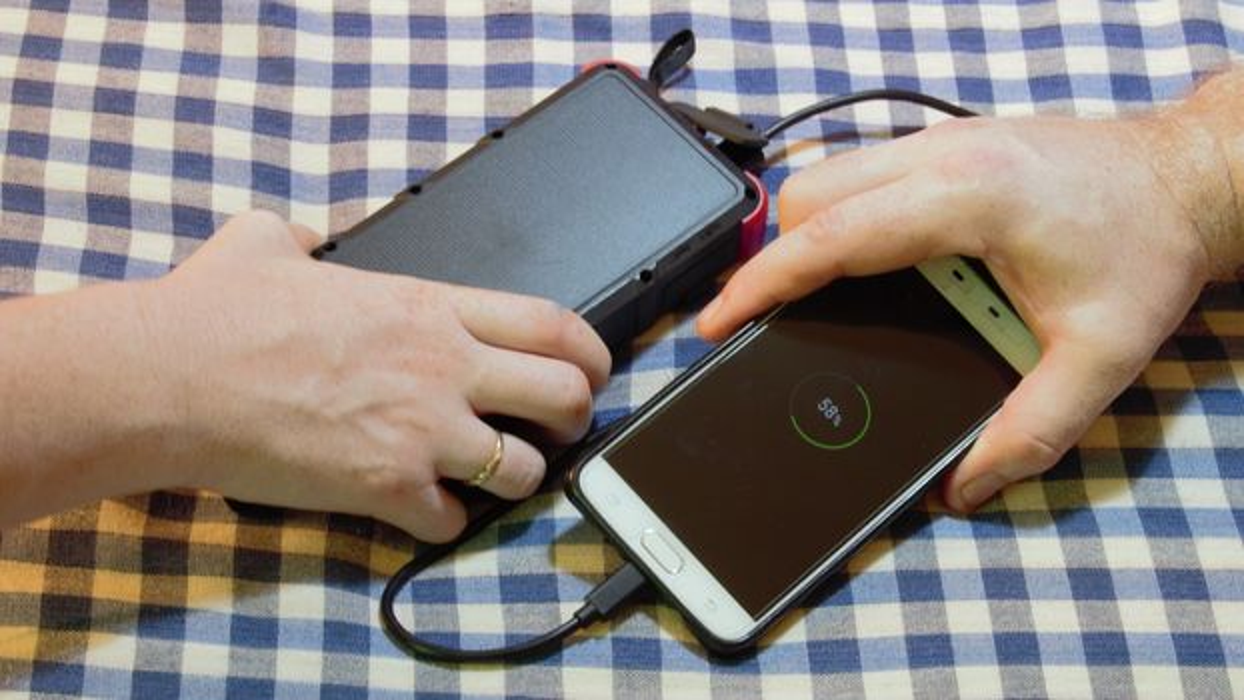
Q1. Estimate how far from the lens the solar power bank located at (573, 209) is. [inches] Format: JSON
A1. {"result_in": 23.7}

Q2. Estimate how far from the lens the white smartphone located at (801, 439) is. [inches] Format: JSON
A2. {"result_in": 22.9}

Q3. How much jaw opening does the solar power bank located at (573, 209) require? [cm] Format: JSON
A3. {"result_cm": 8.0}

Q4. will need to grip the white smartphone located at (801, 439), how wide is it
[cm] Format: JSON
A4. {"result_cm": 7.2}

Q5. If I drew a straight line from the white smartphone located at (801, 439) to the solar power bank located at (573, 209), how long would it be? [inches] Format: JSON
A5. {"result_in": 4.0}

